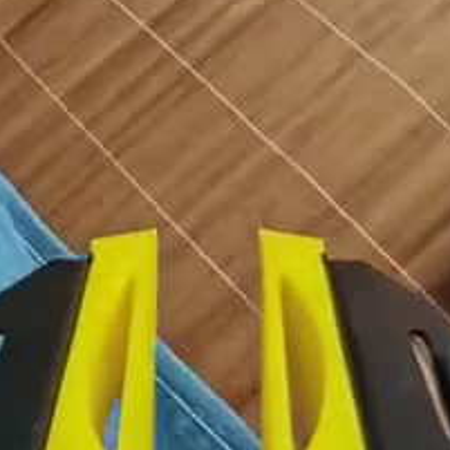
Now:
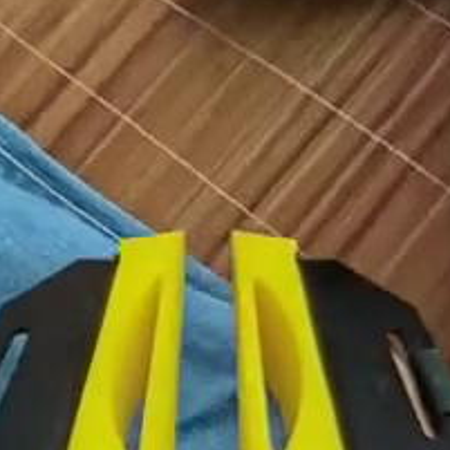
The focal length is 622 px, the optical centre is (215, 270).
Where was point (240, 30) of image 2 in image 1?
out of view
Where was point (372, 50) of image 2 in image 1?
out of view
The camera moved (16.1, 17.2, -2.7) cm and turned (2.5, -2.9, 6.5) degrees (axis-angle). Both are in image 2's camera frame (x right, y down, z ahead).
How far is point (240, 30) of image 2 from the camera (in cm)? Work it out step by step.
In image 1: out of view, so can't triangulate
Depth ≈ 34.0 cm
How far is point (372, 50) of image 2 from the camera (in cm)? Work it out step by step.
In image 1: out of view, so can't triangulate
Depth ≈ 32.3 cm
